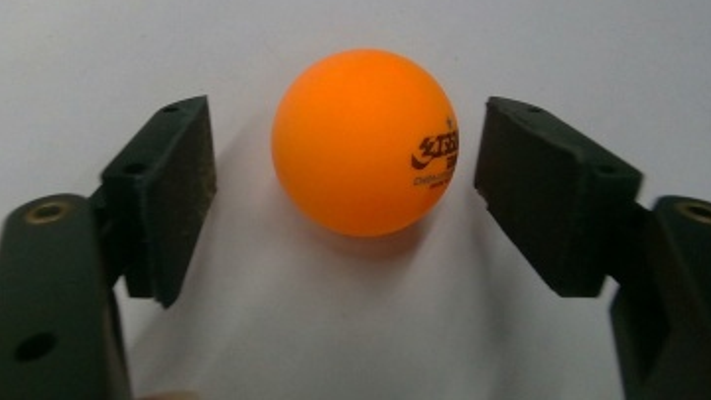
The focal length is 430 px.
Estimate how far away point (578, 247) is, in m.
0.071
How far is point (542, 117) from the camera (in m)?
0.085
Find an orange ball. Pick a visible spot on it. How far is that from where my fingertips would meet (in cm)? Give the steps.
Where the fingertips would meet: at (337, 144), depth ≈ 10.8 cm
Orange ball: at (367, 123), depth ≈ 7.5 cm
Forward = object depth - fingertip depth = 7.5 - 10.8 = -3.3 cm
Right of the fingertips ≈ 0.4 cm
Down from the fingertips ≈ -0.2 cm
Straight-line distance = sqrt(forward^2 + right^2 + down^2) = sqrt((-3.3)^2 + 0.4^2 + (-0.2)^2) = 3.3 cm
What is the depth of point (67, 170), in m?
0.106
